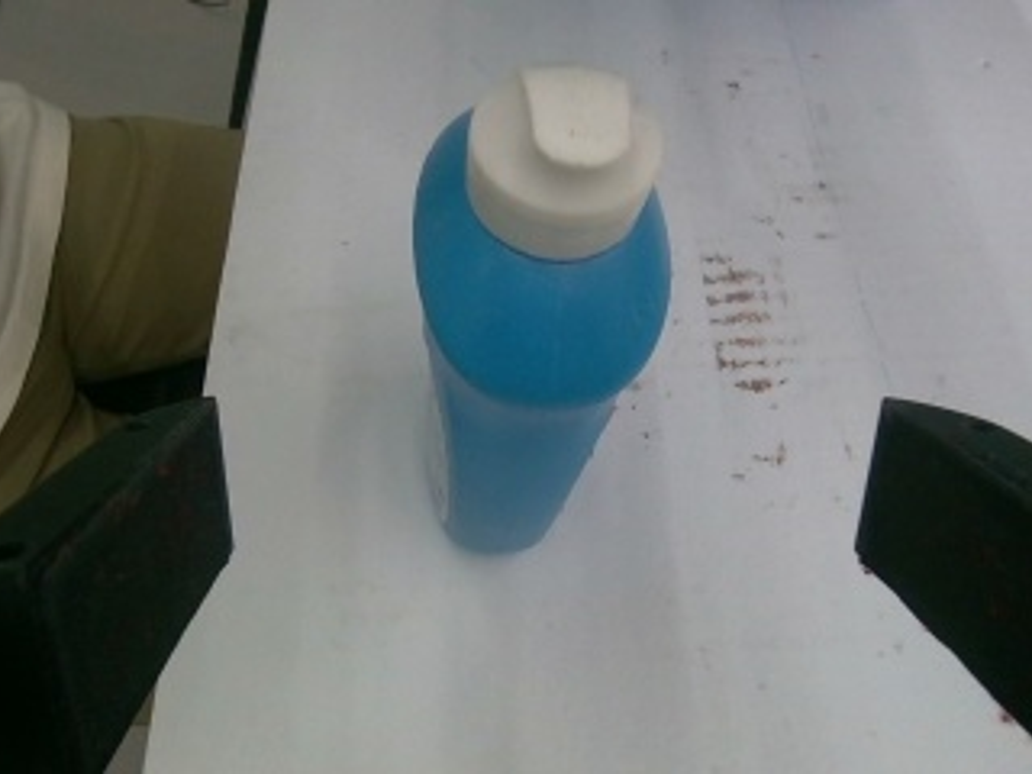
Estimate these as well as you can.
the cap at <565, 146> width estimate (meters): 0.03
